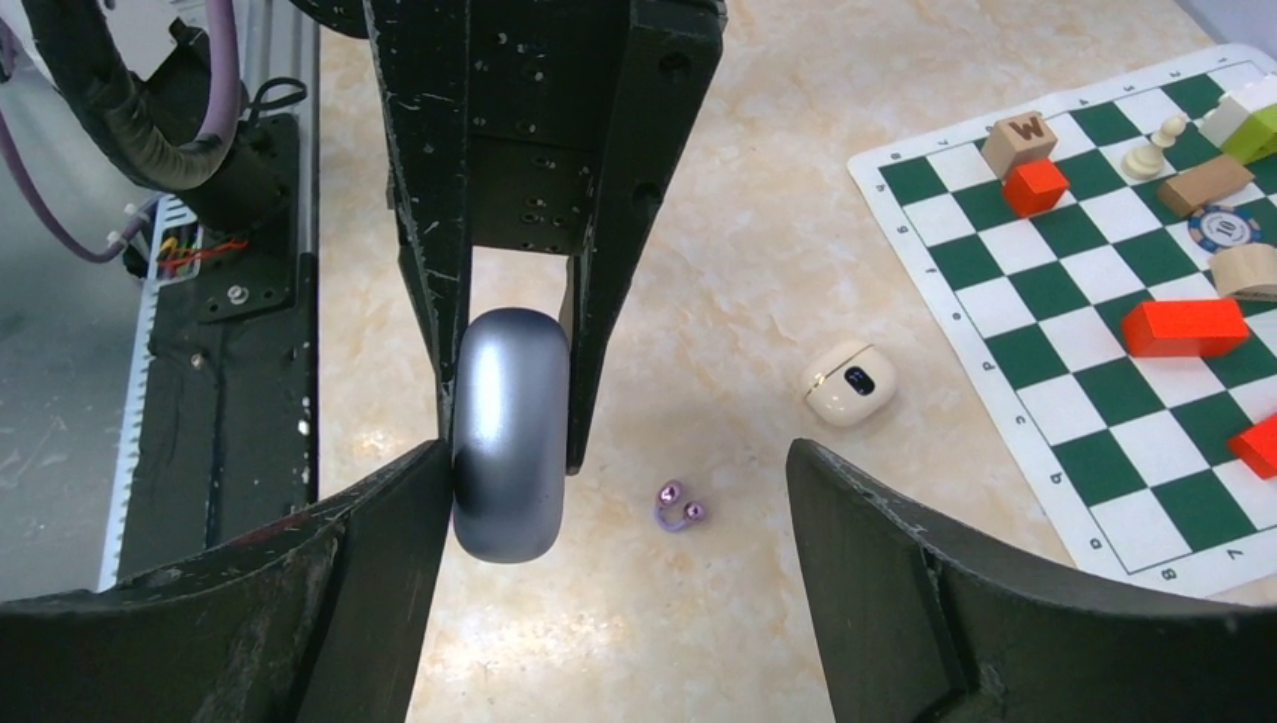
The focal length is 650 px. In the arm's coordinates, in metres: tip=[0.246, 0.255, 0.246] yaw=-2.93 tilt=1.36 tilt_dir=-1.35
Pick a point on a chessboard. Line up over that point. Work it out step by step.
Chessboard: at (1115, 422)
Where the gripper would land: (656, 603)
Error right in the picture ≈ 0.267 m
Error up in the picture ≈ 0.093 m
Picture right, in the arm's axes = (cos(yaw), sin(yaw)) = (cos(-2.93), sin(-2.93)) = (-0.978, -0.210)
Picture up, in the arm's axes = (-sin(yaw), cos(yaw)) = (0.210, -0.978)
Move = error right · picture right + error up · picture up = 0.267 · (-0.978, -0.210) + 0.093 · (0.210, -0.978) = (-0.242, -0.147) m
New position = tip + move = (0.246, 0.255) + (-0.242, -0.147) = (0.004, 0.108) m
Distance to move = √((-0.242)² + (-0.147)²) = 0.283 m
Lined up before moving (within 0.02 m)? 0.283 ≥ 0.02, so no
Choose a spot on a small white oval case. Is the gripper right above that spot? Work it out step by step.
Small white oval case: at (848, 380)
Where the gripper would land: (656, 603)
Error right in the picture ≈ 0.114 m
Error up in the picture ≈ 0.117 m
Picture right, in the arm's axes = (cos(yaw), sin(yaw)) = (cos(-2.93), sin(-2.93)) = (-0.978, -0.210)
Picture up, in the arm's axes = (-sin(yaw), cos(yaw)) = (0.210, -0.978)
Move = error right · picture right + error up · picture up = 0.114 · (-0.978, -0.210) + 0.117 · (0.210, -0.978) = (-0.087, -0.138) m
New position = tip + move = (0.246, 0.255) + (-0.087, -0.138) = (0.159, 0.117) m
Distance to move = √((-0.087)² + (-0.138)²) = 0.163 m
Lined up (within 0.02 m)? 0.163 ≥ 0.02, so no
